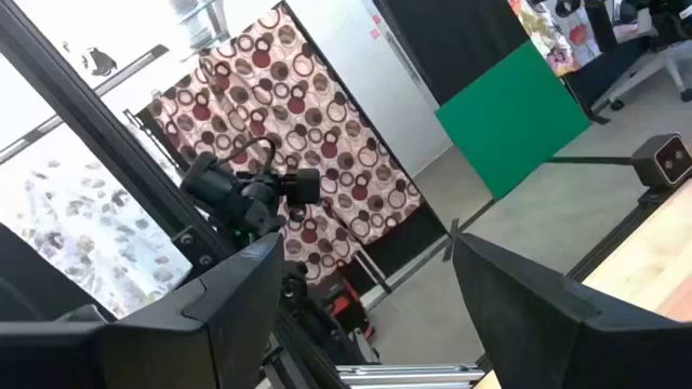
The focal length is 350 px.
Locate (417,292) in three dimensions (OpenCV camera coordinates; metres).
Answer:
(0.410, 0.555, 1.976)

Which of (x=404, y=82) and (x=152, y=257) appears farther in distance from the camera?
(x=404, y=82)

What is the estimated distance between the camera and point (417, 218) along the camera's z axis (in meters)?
2.129

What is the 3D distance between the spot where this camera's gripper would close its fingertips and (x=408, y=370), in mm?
292

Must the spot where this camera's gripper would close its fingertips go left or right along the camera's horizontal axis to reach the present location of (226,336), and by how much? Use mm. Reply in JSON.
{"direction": "left", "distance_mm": 32}

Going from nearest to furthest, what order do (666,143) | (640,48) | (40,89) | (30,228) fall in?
(40,89)
(666,143)
(30,228)
(640,48)

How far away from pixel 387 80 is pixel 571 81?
1238 mm

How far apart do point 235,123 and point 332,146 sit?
0.556 m

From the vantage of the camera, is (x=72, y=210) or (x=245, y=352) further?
(x=72, y=210)

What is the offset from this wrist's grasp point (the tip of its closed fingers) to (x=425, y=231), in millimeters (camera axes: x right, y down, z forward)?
(481, 209, 2039)

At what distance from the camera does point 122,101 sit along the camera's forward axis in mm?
2175

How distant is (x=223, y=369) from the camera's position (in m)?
0.063

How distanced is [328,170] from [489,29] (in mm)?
1541

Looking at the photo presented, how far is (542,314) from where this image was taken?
0.222 feet

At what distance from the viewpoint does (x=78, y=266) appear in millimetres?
2041

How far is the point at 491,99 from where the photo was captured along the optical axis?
227.4cm

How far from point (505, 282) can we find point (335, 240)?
2010 millimetres

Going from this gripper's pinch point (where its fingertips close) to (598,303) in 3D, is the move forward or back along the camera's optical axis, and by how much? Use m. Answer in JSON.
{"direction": "back", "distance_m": 0.045}

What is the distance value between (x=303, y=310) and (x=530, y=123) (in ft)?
7.505

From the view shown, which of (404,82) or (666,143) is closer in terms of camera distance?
(666,143)

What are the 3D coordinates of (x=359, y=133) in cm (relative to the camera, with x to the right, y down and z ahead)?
(7.9, -35.6, 201.3)

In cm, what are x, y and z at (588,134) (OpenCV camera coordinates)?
(153.6, -38.2, 217.6)

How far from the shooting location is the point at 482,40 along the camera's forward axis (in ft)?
7.890

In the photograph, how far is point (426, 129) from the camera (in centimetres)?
279.0

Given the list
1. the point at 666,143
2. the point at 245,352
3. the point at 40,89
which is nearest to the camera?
the point at 245,352

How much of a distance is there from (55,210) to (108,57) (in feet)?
3.225

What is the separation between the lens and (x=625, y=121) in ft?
6.672
